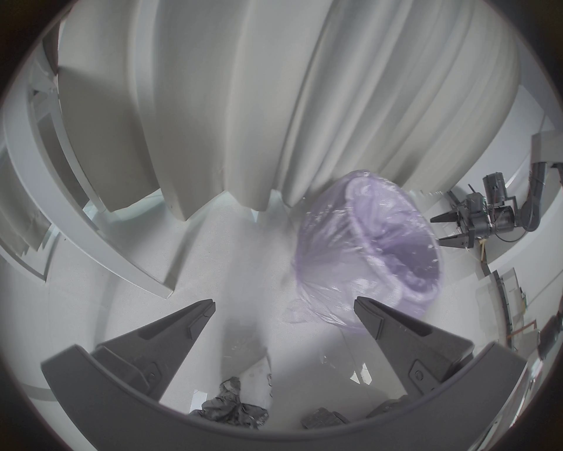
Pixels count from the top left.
How far is pixel (344,223) away from pixel (281,188)? Answer in centimeters.
around 32.4cm
How far is pixel (212,225) away from pixel (257,351)? Answer in centimeters.
around 31.9cm
How far is pixel (395,198) away from pixel (283,113)? Answer in centimeters.
around 28.0cm
What's the distance to pixel (145,196) from the camera position? Answer in centimeters.
around 34.5cm
Please report the distance between the lens and pixel (344,223). Answer in centimeters.
around 17.4cm
Which is farther from the spot the photo was taken from, pixel (212,225) or pixel (257,351)?
pixel (212,225)
